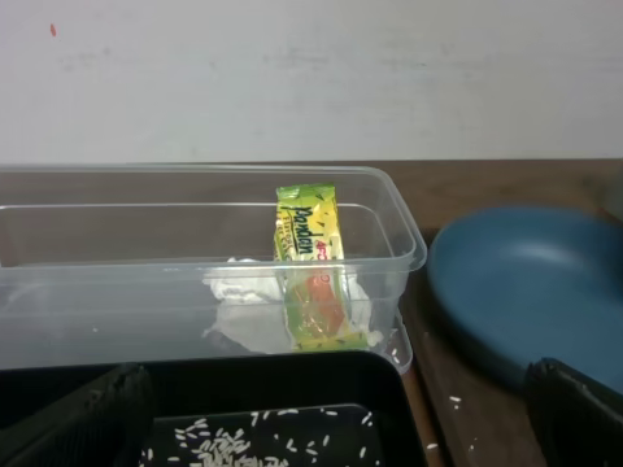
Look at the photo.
Laterally, the yellow-green-orange snack wrapper at (309,239) lies away from the gripper tips by 2.0 centimetres to the left.
The blue plate at (545,276) lies roughly 33.7 centimetres from the fingertips.
The camera is separated from the yellow-green-orange snack wrapper at (309,239) by 31.5 centimetres.
